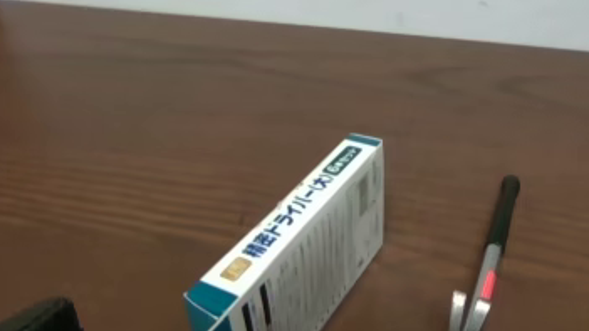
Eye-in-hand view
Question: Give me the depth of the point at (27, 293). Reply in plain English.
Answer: 33.5cm, roughly.

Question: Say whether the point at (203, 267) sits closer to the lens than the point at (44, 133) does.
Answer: Yes.

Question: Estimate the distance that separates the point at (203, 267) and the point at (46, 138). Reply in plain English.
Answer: approx 20.2cm

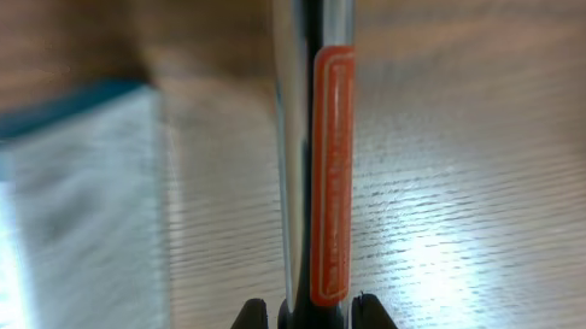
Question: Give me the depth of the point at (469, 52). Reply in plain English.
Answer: 14.2cm, roughly.

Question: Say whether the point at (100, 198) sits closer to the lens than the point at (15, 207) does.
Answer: No.

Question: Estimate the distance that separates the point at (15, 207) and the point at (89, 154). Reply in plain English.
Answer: approx 2.6cm

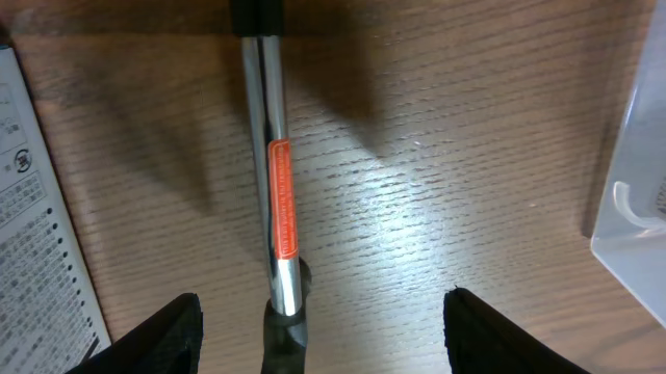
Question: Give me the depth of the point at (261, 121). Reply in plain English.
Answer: 8.4cm, roughly.

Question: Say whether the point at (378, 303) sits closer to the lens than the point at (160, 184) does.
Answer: No.

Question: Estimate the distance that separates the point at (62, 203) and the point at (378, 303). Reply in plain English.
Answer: approx 13.0cm

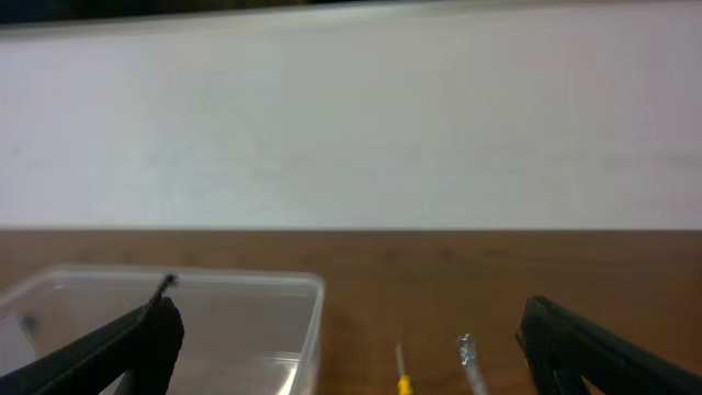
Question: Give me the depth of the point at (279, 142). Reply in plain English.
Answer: 59.4cm, roughly.

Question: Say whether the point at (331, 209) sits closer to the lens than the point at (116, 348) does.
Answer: No.

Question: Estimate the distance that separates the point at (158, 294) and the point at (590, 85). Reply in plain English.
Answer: approx 64.0cm

